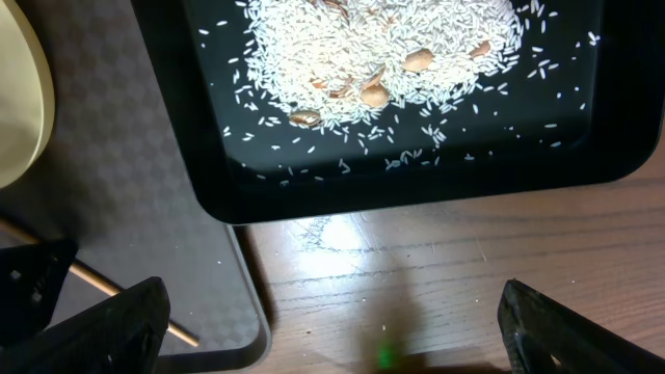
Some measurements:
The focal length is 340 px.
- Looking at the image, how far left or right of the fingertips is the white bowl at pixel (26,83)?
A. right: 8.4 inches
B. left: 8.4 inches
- B. left: 8.4 inches
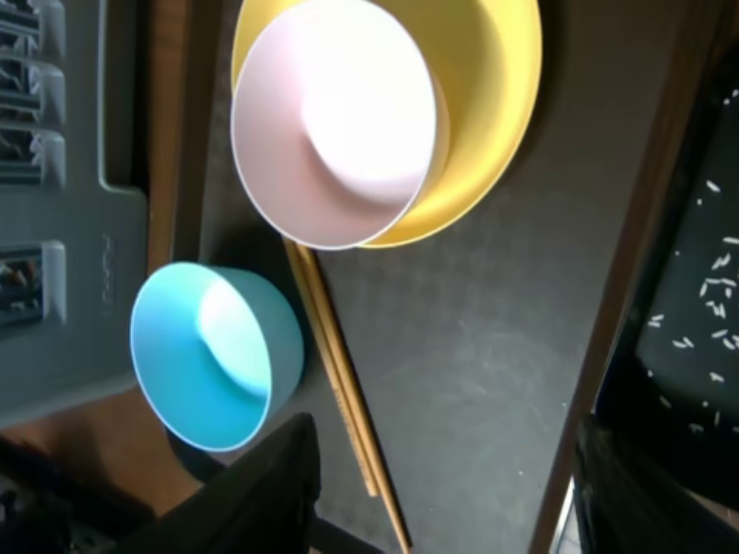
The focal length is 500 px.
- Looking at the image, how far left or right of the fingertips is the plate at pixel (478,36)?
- right: 0.7 inches
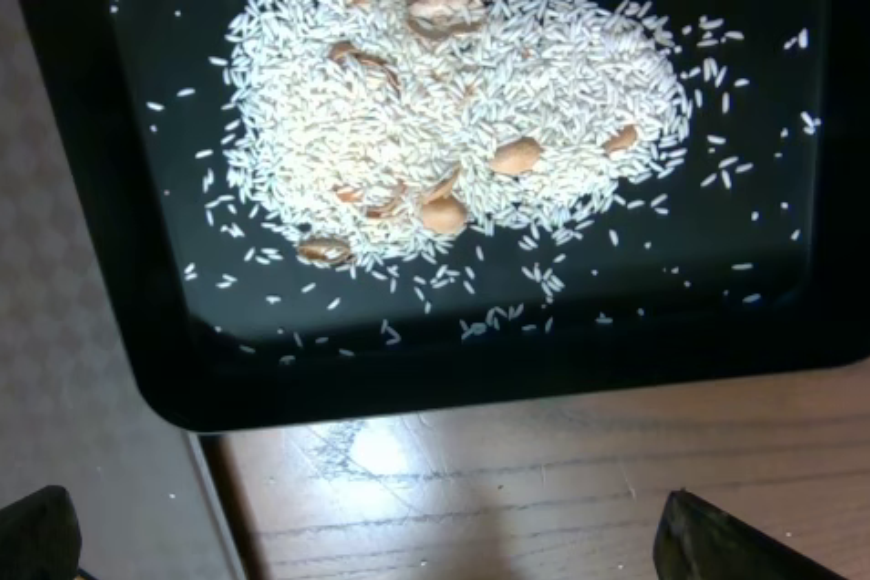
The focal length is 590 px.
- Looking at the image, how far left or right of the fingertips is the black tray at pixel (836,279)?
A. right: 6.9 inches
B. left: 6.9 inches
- A. right: 6.9 inches
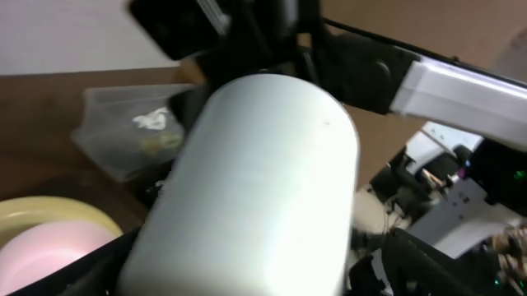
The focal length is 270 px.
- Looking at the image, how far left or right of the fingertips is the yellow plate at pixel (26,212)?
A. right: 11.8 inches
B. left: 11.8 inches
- B. left: 11.8 inches
